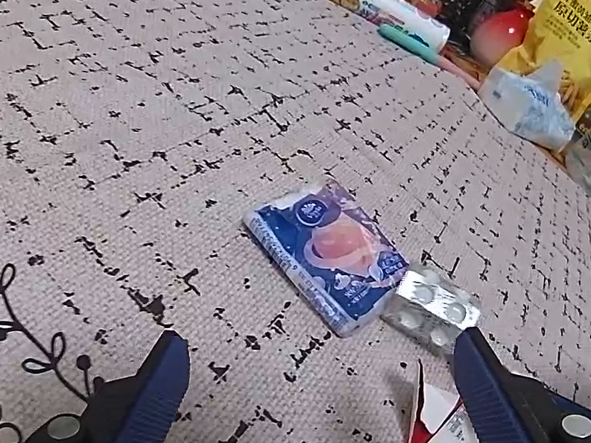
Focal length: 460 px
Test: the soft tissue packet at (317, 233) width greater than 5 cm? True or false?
true
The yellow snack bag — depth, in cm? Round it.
62
